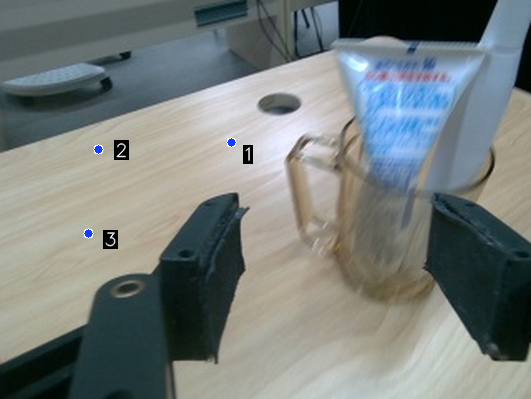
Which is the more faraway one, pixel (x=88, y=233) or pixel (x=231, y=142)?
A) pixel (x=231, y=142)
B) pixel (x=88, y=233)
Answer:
A
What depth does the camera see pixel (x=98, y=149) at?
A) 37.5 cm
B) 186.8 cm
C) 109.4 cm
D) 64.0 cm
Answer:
A
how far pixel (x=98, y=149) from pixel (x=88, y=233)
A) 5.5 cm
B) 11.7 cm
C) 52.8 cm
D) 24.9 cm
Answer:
B
